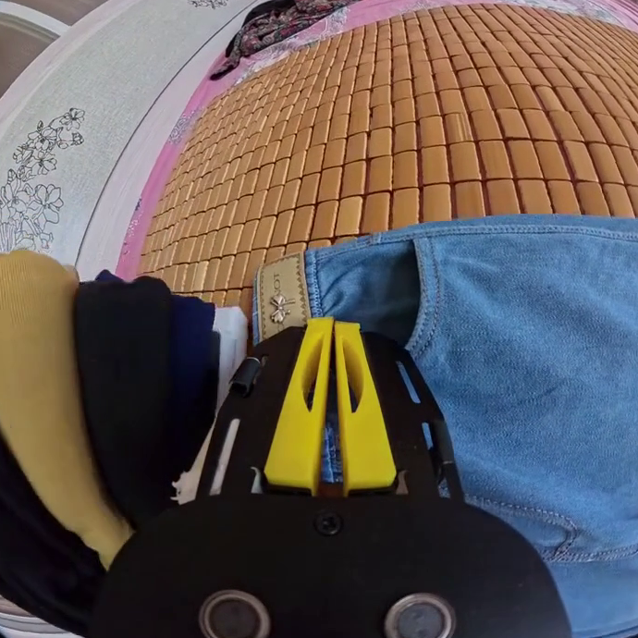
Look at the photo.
### Which of these is closer to the viewer: the spot at <174, 262> or the spot at <272, 436>?
[A] the spot at <174, 262>
[B] the spot at <272, 436>
[B] the spot at <272, 436>

### Which of these is closer to the viewer: the spot at <361, 129> or the spot at <238, 212>?
[A] the spot at <238, 212>
[B] the spot at <361, 129>
[B] the spot at <361, 129>

### Which of these is closer to the viewer: the spot at <381, 214> or the spot at <334, 192>?
[A] the spot at <334, 192>
[B] the spot at <381, 214>
[B] the spot at <381, 214>

### What's the distance between the spot at <381, 214> and the spot at <272, 436>?
[A] 4.9 inches
[B] 7.5 inches
[C] 3.3 inches
[D] 11.3 inches
[B] 7.5 inches

